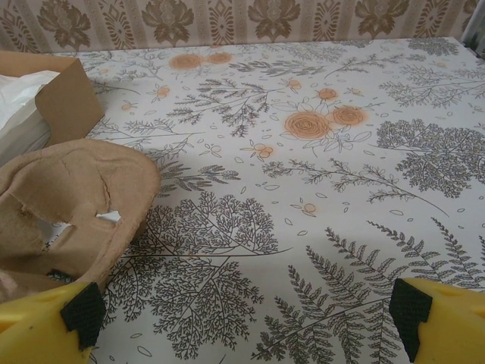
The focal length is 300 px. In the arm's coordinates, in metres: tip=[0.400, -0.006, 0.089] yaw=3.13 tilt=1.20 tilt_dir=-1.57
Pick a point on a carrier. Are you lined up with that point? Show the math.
Carrier: pixel (69, 197)
Going straight down, the gripper lands at: (253, 355)
Gap right in the image ~ -0.123 m
Gap up in the image ~ 0.095 m
Image right, in the arm's axes = (cos(yaw), sin(yaw)) = (cos(3.13), sin(3.13)) = (-1.000, 0.012)
Image up, in the arm's axes = (-sin(yaw), cos(yaw)) = (-0.012, -1.000)
Move = gap right * image right + gap up * image up = -0.123 * (-1.000, 0.012) + 0.095 * (-0.012, -1.000) = (0.122, -0.096) m
Target = tip + move = (0.400, -0.006) + (0.122, -0.096) = (0.522, -0.102) m
Distance to move = sqrt(0.122**2 + (-0.096)**2) = 0.155 m
Lined up (within 0.02 m)? 0.155 >= 0.02, so no
